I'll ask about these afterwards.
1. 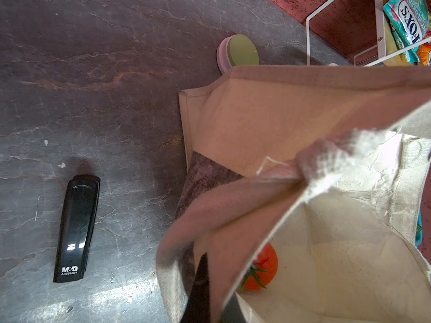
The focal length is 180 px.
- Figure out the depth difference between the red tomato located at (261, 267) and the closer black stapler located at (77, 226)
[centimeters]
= 8.0
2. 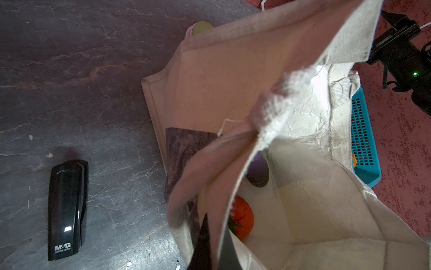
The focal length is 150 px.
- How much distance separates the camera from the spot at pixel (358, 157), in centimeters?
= 62.4
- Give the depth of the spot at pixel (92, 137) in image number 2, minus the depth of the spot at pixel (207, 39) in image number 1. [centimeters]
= -10.8
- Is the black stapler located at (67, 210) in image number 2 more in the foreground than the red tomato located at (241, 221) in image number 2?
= yes
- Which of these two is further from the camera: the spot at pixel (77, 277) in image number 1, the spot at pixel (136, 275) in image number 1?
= spot at pixel (136, 275) in image number 1
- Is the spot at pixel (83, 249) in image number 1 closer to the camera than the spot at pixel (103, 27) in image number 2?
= yes
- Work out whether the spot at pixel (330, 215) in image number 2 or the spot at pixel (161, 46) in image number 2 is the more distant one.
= spot at pixel (161, 46) in image number 2
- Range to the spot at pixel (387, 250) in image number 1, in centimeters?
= 25.5
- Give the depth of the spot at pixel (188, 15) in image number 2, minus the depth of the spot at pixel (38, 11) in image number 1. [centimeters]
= 14.4
